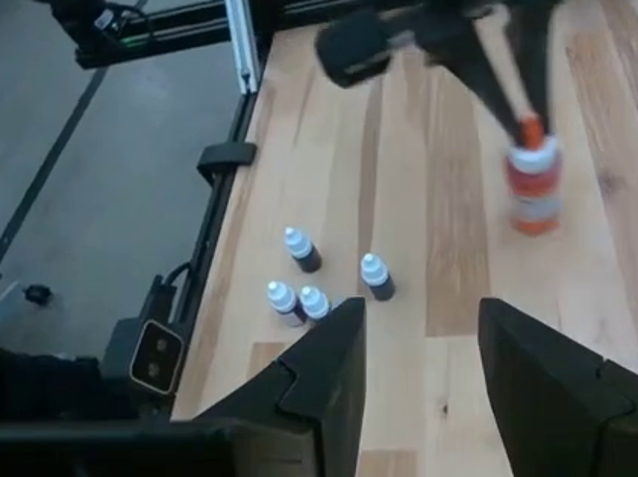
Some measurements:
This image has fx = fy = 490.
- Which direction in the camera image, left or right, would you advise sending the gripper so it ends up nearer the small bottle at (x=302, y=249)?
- Left
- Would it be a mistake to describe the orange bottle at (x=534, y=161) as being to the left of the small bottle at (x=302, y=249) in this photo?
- Yes
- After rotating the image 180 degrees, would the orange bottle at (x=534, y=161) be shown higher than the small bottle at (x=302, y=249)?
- No
